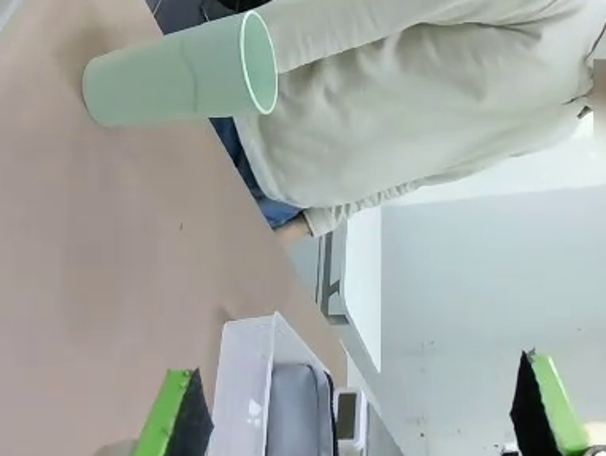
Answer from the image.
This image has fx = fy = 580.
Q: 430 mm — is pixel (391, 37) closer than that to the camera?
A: no
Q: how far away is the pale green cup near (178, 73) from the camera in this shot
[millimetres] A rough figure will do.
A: 440 mm
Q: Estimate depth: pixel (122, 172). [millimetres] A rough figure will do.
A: 536 mm
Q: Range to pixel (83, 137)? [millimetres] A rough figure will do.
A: 476 mm
